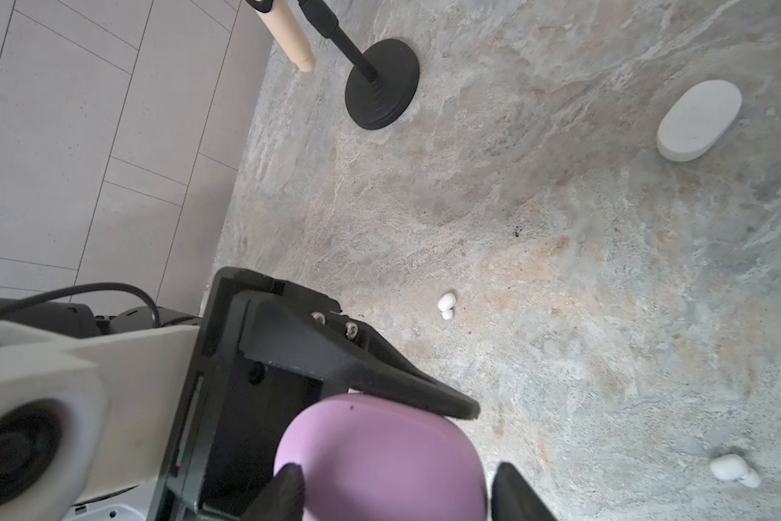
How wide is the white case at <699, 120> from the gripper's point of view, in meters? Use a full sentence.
The width of the white case at <699, 120> is 0.043m.
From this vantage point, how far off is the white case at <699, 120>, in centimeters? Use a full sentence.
The estimated depth of the white case at <699, 120> from the camera is 29.6cm.
